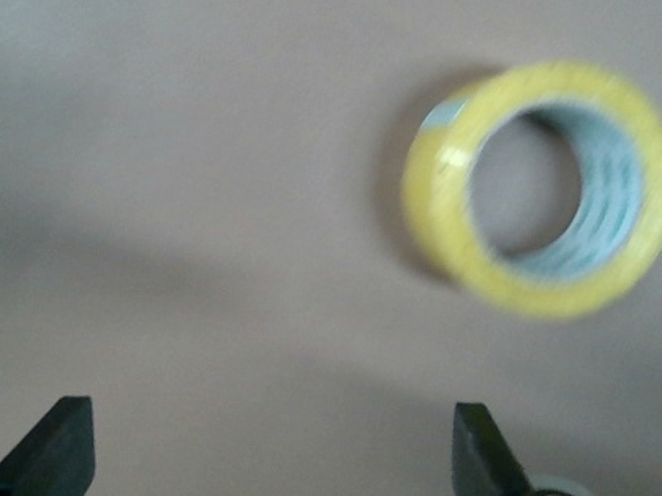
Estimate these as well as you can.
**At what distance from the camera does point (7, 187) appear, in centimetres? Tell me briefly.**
Close to 27.8 centimetres.

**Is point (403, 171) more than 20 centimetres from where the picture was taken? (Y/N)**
Y

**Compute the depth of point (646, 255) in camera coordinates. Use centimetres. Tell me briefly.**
Looks like 27.7 centimetres.

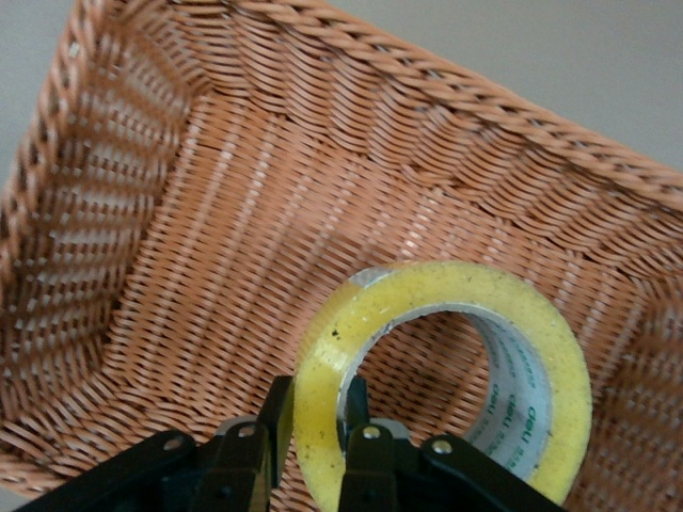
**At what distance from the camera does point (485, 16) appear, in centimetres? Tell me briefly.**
Close to 22.5 centimetres.

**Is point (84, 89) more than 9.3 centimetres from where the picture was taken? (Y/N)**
Y

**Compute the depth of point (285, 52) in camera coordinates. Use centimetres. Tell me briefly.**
Looks like 18.5 centimetres.

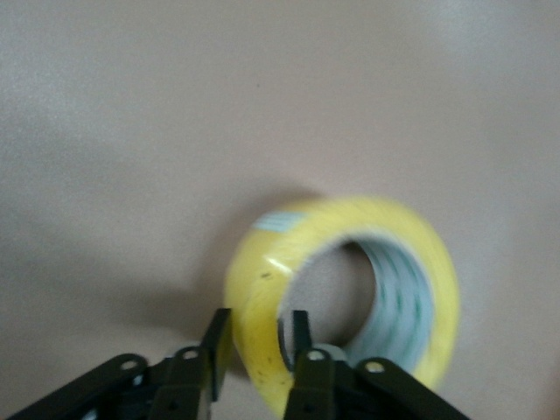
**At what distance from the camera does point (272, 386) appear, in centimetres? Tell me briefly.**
Close to 14.4 centimetres.

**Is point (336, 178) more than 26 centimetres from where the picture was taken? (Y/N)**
N

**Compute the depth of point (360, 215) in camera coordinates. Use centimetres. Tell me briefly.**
Looks like 15.3 centimetres.

